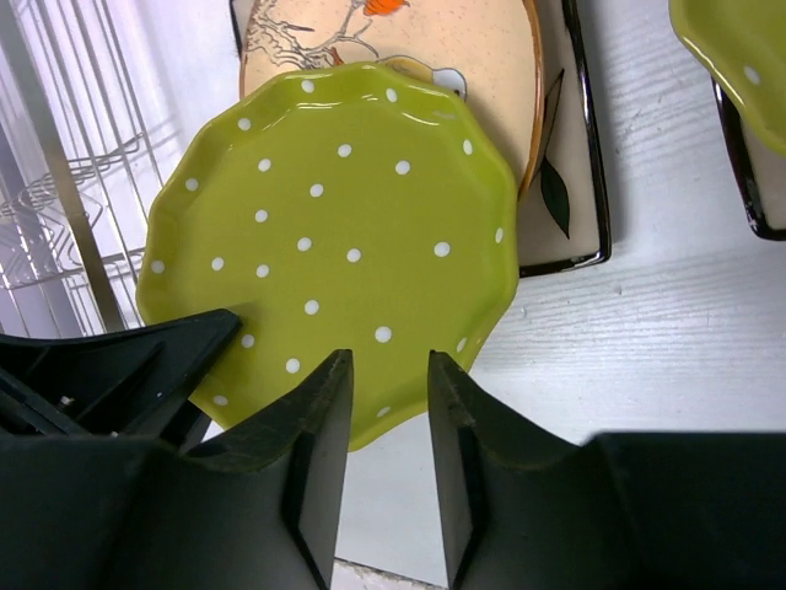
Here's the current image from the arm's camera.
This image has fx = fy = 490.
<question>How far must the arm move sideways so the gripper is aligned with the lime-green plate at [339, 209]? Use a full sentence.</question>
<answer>For the fingers to line up with the lime-green plate at [339, 209], the hand should shift 2.6 centimeters left.</answer>
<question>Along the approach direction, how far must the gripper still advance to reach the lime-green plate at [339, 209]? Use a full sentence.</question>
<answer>The approach depth from the fingertips to the lime-green plate at [339, 209] is about 11.0 centimeters.</answer>
